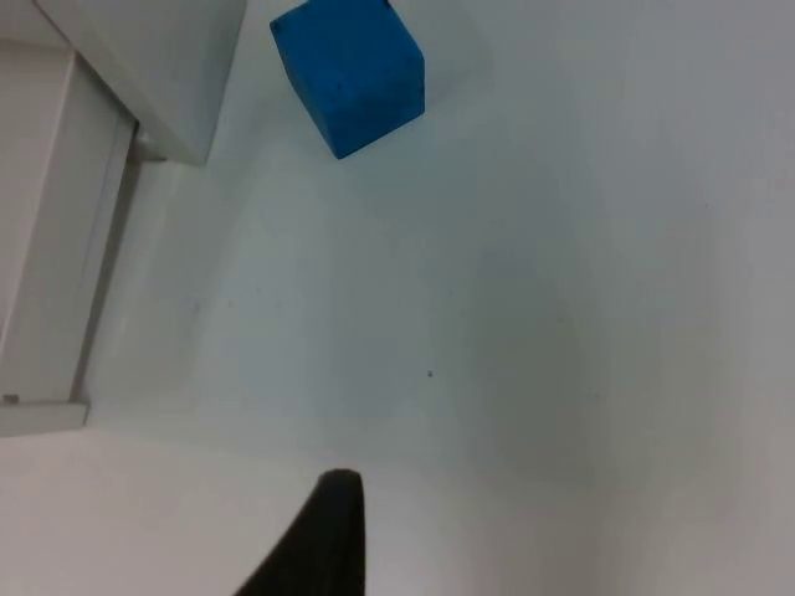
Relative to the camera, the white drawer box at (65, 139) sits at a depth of 28.9 cm.
